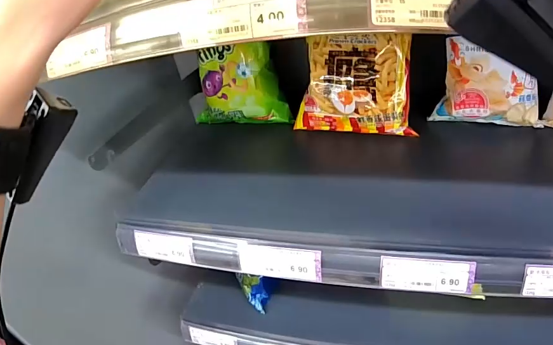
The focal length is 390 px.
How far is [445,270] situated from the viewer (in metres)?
0.366

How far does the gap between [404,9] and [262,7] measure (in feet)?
0.310

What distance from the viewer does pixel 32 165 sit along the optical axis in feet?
0.696

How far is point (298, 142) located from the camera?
631 millimetres

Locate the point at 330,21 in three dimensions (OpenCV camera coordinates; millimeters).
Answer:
(34, -98, 238)

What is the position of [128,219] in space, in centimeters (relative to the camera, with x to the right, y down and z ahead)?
(-21.3, 6.5, 53.5)

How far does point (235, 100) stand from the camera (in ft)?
2.069

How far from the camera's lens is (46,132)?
0.210 m

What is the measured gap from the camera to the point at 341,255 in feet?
1.336

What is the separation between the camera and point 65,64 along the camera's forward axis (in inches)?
13.03

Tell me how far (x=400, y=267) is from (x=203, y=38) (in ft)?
0.945

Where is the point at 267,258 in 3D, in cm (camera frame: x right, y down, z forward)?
(-1.1, 9.7, 43.9)

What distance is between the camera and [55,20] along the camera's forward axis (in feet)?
0.503

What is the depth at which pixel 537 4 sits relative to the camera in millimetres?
123
